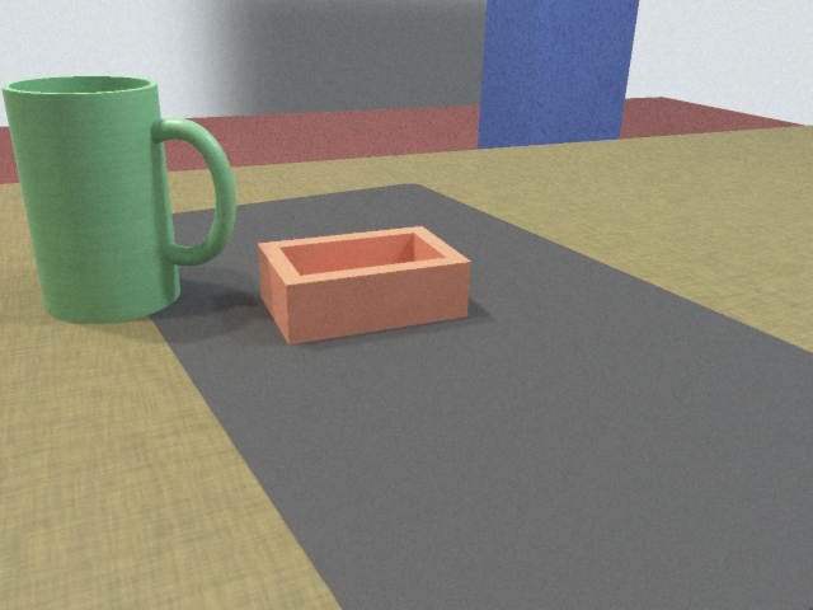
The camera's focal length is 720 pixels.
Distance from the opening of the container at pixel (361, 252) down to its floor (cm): 2.1 centimeters
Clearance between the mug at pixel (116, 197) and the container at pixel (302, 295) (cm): 1.6 centimeters
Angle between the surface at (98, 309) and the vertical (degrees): 0 degrees
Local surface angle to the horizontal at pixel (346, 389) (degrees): 0 degrees
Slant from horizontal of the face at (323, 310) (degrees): 90 degrees
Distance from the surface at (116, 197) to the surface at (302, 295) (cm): 9.7 centimeters
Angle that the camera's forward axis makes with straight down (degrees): 66 degrees
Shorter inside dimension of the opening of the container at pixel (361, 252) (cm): 4.1 centimeters
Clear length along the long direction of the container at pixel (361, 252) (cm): 7.5 centimeters
